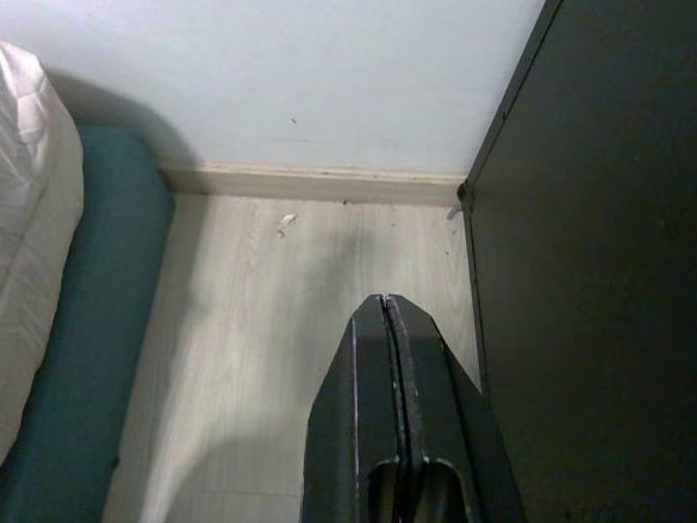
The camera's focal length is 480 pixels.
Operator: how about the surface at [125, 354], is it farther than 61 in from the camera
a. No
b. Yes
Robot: a.
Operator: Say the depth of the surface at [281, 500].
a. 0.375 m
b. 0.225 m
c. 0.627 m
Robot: c.
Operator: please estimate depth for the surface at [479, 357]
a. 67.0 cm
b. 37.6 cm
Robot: a.
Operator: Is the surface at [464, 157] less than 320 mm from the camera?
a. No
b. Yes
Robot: a.
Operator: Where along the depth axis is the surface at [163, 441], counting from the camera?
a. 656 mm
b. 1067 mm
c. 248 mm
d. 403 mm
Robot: a.
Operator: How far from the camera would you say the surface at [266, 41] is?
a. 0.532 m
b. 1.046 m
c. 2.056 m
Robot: a.
